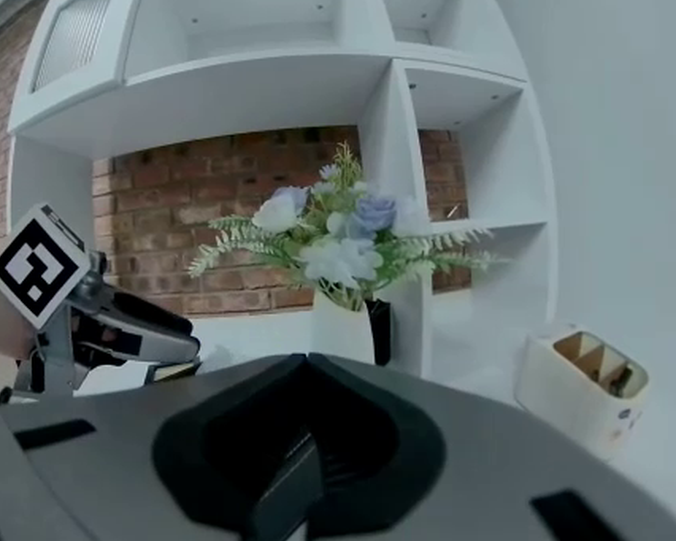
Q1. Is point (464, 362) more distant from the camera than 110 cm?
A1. Nope.

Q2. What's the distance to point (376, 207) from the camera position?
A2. Around 18.9 cm.

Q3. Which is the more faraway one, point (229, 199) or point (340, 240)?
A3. Point (229, 199).

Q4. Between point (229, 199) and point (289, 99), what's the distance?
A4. Around 29.0 cm.

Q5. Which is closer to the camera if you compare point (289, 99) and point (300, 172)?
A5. Point (289, 99).

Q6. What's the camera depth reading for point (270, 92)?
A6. Around 32.0 cm.

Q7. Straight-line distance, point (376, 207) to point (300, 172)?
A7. Around 42.7 cm.

